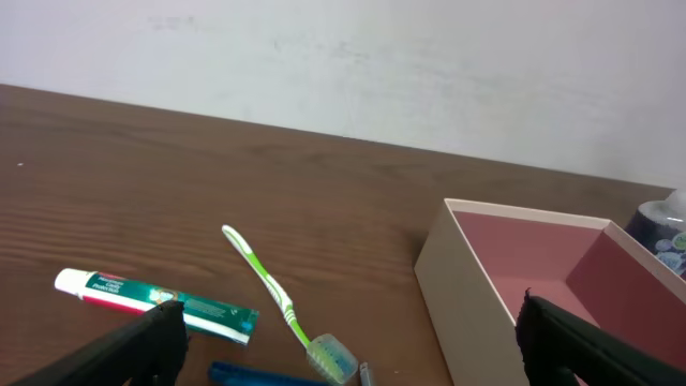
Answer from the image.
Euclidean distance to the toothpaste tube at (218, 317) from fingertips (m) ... 0.198
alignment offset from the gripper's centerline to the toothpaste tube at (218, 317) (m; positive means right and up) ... -0.095, -0.125
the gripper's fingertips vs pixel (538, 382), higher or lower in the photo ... higher
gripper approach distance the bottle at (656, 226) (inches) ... 9.9
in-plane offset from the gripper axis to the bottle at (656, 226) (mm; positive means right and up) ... 338, -124
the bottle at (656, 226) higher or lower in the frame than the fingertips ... higher
